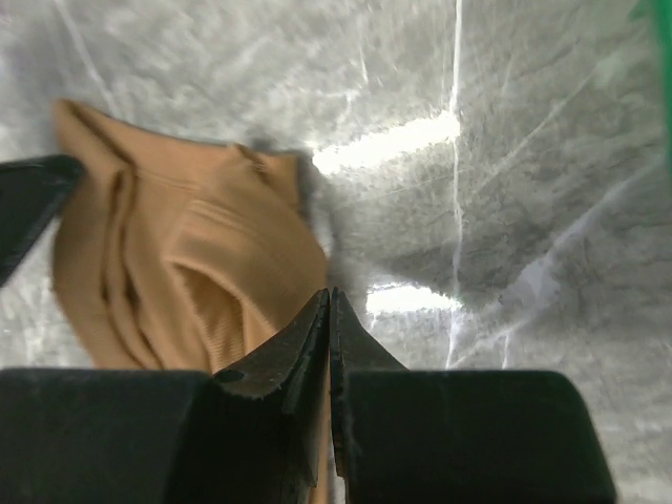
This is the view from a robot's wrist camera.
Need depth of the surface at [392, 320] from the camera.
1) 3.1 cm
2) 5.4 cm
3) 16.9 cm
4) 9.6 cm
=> 3
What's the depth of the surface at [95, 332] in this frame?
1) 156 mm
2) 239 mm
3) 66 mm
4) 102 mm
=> 2
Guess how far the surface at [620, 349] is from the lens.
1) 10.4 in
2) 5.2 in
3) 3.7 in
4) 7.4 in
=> 2
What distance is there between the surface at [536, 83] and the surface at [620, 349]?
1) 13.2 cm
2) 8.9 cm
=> 2
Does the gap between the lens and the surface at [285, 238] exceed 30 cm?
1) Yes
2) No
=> 2
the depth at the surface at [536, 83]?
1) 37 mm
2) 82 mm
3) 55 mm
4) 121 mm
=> 4
